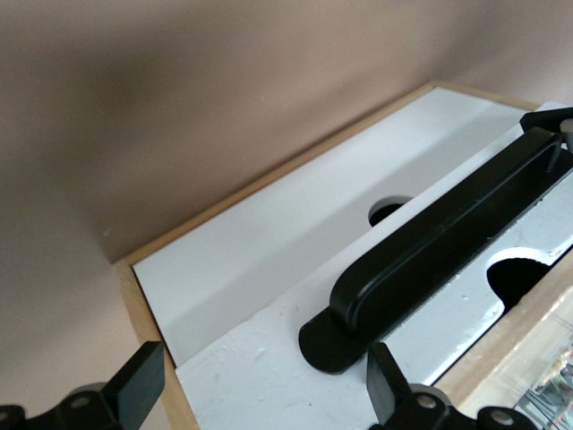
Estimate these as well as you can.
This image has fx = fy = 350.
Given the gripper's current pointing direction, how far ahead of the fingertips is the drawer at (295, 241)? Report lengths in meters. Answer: 0.086 meters
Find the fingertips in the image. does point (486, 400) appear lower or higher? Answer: lower
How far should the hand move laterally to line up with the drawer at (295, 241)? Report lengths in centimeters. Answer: 1.5 centimeters right
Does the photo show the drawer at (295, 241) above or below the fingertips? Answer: above
